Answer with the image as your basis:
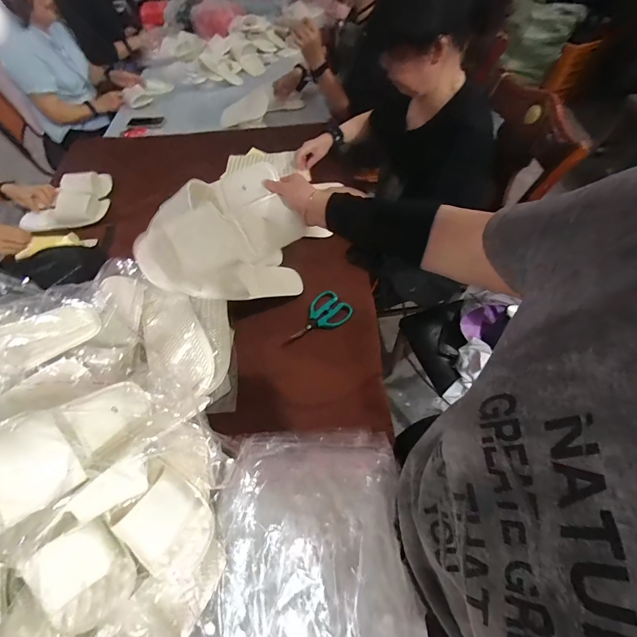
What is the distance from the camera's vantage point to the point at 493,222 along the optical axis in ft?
1.029

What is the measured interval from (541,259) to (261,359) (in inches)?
19.99

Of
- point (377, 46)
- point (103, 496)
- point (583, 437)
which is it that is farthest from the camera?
point (377, 46)

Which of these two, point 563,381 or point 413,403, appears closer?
point 563,381

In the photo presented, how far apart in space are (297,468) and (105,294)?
46.2 cm

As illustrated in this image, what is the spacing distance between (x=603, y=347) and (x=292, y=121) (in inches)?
62.58

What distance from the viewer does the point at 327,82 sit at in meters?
1.195

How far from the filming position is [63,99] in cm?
150.2

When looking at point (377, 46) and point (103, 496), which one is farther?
point (377, 46)

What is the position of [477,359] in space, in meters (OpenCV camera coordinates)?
(0.461, 0.119, 0.941)

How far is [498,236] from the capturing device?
30.4 centimetres

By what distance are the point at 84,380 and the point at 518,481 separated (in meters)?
0.571

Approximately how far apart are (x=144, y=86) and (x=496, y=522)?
2.077 metres

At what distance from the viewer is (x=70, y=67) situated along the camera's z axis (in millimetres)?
1471

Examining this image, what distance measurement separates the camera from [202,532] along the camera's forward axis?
46.3cm

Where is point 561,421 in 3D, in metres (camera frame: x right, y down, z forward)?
(0.159, 0.067, 0.212)

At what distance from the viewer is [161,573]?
0.419 meters

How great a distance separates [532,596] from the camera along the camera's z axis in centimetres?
19.9

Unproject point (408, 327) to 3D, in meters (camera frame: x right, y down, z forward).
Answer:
(0.305, 0.031, 1.099)

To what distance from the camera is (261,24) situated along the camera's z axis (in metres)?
1.683

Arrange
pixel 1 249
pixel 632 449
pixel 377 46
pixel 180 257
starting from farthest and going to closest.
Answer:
1. pixel 1 249
2. pixel 377 46
3. pixel 180 257
4. pixel 632 449

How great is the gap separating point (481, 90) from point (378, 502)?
3.781 ft
